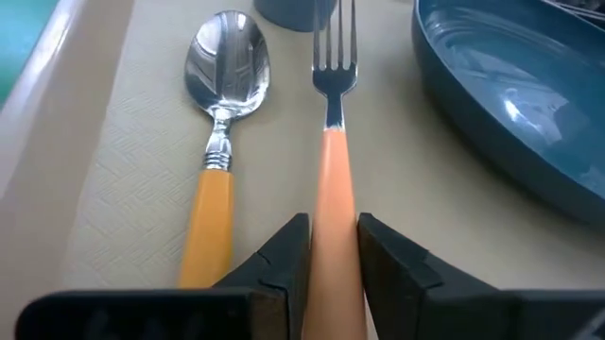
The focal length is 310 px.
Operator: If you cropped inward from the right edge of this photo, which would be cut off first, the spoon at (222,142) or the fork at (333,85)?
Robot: the fork
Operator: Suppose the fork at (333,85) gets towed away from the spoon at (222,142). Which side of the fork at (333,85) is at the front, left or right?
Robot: right
